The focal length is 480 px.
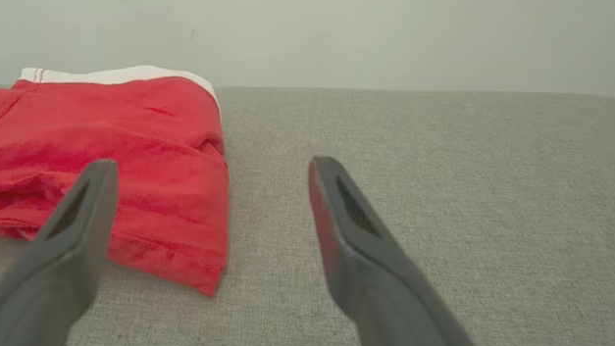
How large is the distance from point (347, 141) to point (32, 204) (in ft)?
0.737

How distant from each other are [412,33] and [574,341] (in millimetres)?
486

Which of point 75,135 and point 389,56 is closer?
point 75,135

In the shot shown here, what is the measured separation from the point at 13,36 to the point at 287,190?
59.2cm

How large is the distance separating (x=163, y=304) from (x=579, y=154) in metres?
0.311

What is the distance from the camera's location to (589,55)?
2.148 ft

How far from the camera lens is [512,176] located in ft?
1.121

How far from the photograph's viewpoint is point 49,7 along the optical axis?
2.088 ft

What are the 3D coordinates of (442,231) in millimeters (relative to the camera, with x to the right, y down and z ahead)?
(75, 33, 287)

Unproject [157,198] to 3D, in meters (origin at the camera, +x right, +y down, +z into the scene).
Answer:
(-0.076, 0.013, 0.238)

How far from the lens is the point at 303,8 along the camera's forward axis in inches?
24.88

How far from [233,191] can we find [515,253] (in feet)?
0.532

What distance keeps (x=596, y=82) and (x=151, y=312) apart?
2.145 feet

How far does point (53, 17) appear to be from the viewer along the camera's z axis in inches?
25.29

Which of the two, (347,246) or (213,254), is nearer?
(347,246)

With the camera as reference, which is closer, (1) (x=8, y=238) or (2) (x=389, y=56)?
(1) (x=8, y=238)

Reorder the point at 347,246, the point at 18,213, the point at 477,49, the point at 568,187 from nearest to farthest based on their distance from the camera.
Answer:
1. the point at 347,246
2. the point at 18,213
3. the point at 568,187
4. the point at 477,49

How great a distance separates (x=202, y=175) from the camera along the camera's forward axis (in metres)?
0.258

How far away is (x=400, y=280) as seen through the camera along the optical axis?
7.9cm

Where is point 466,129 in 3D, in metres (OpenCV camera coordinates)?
(0.123, -0.034, 0.400)

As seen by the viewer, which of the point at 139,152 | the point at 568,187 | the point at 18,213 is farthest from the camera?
the point at 568,187

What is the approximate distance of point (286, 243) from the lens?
0.271 m

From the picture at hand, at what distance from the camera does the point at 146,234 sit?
22.7 cm
